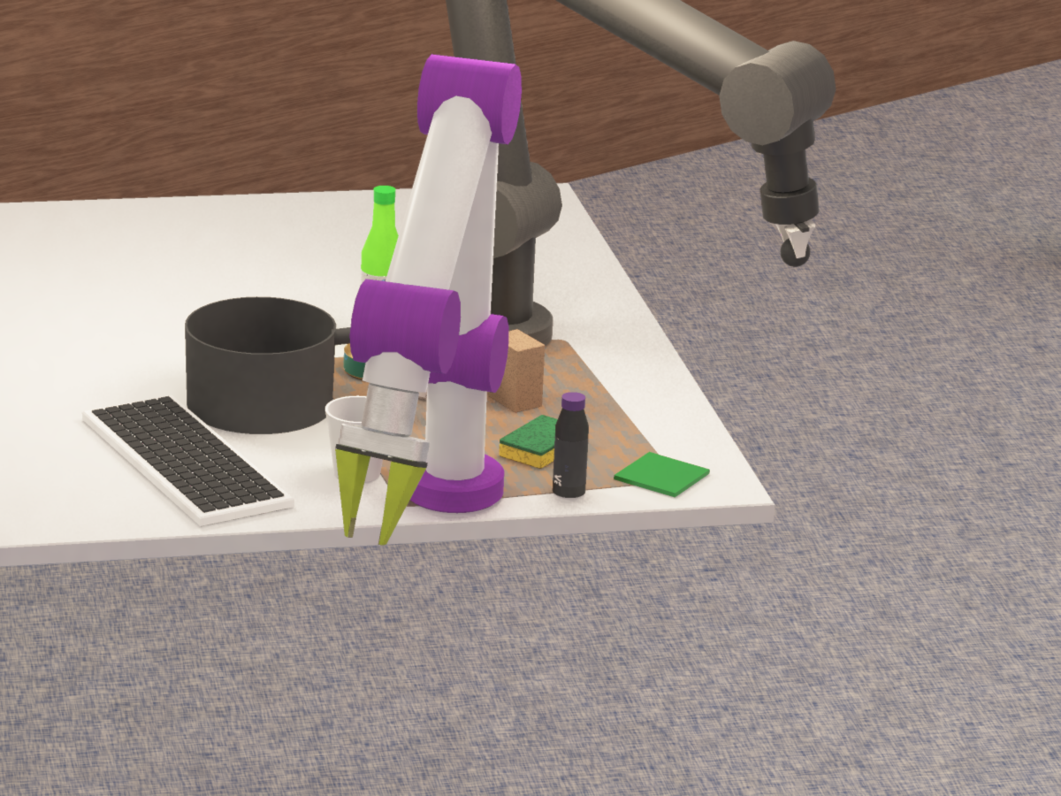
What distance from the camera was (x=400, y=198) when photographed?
539.1 centimetres

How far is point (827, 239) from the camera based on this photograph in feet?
25.71

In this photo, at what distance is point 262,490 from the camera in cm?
436.0

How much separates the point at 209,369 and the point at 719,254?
3301 mm

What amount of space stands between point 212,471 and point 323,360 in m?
0.25

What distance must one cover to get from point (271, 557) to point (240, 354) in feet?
5.80

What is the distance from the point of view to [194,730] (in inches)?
222.47

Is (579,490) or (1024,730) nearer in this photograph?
(579,490)

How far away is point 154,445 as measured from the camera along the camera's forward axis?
4.47 metres

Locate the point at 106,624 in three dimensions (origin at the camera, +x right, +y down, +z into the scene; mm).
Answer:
(-728, 389, 5978)

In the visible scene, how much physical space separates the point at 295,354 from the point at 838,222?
11.733ft

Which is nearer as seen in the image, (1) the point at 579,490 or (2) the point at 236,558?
(1) the point at 579,490

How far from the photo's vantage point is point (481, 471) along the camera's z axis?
172.74 inches

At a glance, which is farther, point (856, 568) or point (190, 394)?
point (856, 568)

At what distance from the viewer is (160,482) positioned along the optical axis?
14.370 feet

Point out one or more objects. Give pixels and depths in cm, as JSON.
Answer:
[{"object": "tile", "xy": [661, 474], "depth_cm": 447.6}, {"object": "bottle", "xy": [570, 447], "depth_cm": 438.6}]

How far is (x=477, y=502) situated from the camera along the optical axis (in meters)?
4.36

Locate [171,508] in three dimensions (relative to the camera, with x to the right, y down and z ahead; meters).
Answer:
(-0.447, 0.137, 4.342)
